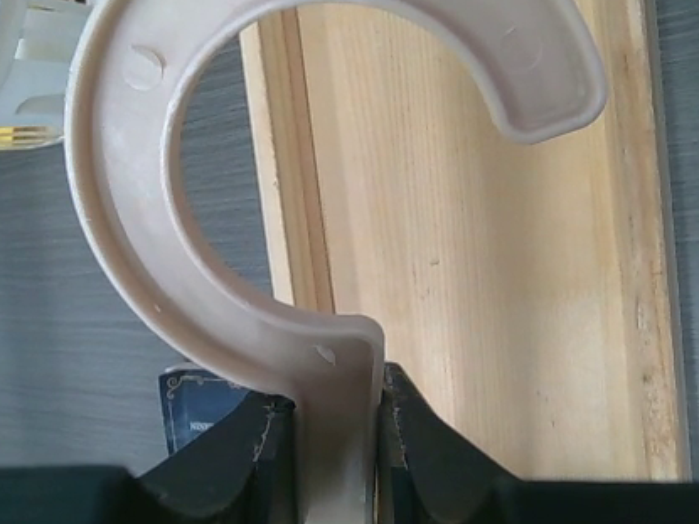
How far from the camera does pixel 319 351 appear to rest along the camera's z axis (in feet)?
0.357

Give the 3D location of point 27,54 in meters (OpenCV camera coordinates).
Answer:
(-0.210, -0.135, 0.435)

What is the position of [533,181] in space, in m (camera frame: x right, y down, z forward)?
(0.108, -0.047, 0.388)

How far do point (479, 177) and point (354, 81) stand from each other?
10.8 centimetres

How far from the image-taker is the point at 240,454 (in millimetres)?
88

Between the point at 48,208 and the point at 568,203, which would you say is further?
the point at 48,208

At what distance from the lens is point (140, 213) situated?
10.3 cm

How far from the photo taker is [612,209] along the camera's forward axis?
1.205 feet

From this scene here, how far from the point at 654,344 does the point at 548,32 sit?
26.7cm

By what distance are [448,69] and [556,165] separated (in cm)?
8.9

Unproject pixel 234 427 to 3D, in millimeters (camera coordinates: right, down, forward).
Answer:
(-17, 25, 99)

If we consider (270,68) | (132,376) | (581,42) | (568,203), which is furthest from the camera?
(132,376)

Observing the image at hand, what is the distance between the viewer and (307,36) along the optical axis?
45.6 cm

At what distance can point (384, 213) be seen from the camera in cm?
44.0

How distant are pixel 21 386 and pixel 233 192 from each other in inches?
14.41

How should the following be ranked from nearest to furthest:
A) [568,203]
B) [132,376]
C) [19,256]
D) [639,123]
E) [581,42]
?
[581,42] < [639,123] < [568,203] < [132,376] < [19,256]

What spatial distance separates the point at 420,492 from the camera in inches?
2.87

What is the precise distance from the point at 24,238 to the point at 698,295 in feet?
1.962

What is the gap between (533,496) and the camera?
3.3 centimetres

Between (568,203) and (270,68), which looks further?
(270,68)

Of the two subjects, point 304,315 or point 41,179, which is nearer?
point 304,315

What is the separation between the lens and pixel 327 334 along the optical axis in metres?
0.108

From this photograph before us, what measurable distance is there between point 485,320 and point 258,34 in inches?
9.08
